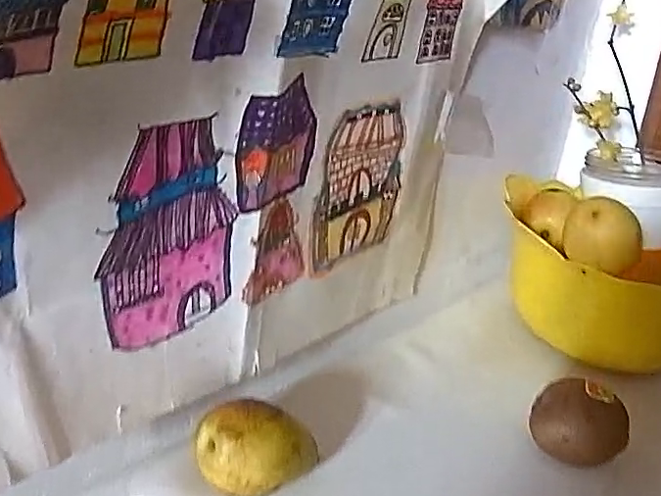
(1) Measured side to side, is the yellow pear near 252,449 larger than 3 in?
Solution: nope
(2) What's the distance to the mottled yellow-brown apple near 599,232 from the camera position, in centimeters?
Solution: Around 47 cm.
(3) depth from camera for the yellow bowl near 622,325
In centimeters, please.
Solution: 51 cm.
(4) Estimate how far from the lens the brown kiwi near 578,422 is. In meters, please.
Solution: That's 0.43 m.
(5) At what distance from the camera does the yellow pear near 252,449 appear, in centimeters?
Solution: 35 cm, roughly.
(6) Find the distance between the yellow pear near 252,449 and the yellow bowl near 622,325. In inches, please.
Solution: Just about 11 in.
